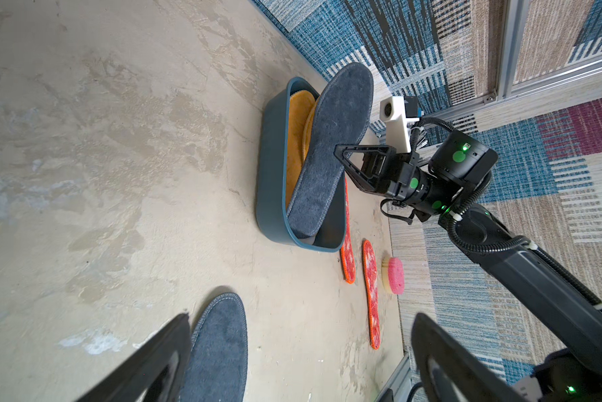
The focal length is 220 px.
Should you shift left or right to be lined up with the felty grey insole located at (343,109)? It's right for the felty grey insole located at (343,109).
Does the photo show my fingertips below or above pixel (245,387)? The fingertips appear above pixel (245,387) in the photo.
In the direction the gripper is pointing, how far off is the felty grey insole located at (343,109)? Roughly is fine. I'd say 12 inches.
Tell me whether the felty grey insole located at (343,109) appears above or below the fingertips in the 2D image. The felty grey insole located at (343,109) appears above the fingertips in the 2D image.
